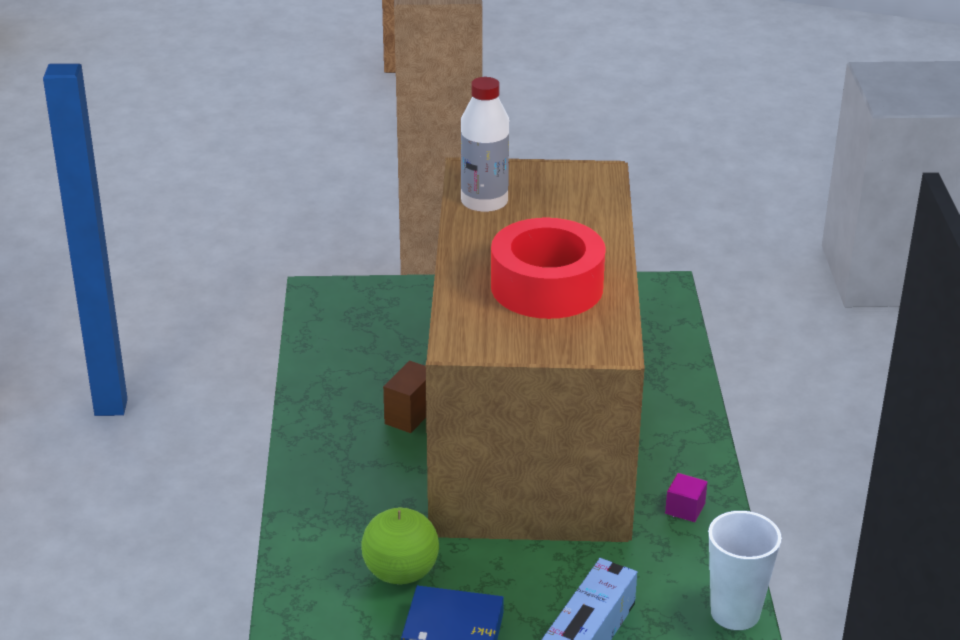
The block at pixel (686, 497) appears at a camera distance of 5.9ft.
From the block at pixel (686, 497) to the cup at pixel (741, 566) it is 0.6ft.
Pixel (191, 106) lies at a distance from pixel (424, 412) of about 8.7ft.
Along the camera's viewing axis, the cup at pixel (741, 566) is 5.3ft out.
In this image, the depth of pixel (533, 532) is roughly 5.8ft.
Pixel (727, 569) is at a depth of 5.4ft.
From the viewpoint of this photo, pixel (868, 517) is 8.0ft away.
